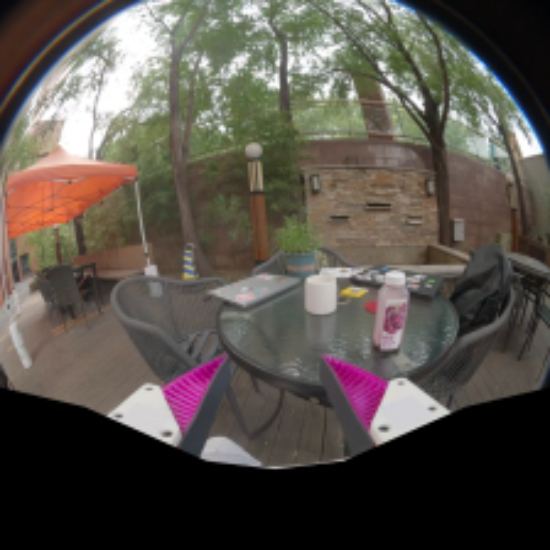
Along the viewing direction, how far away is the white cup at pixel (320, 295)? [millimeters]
582 millimeters

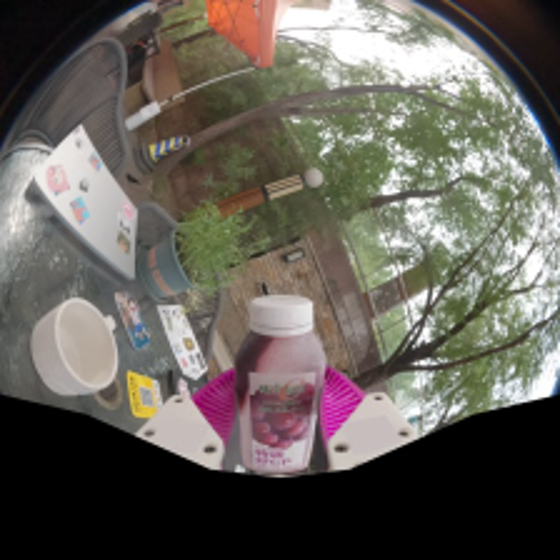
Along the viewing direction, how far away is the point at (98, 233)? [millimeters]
273 millimeters

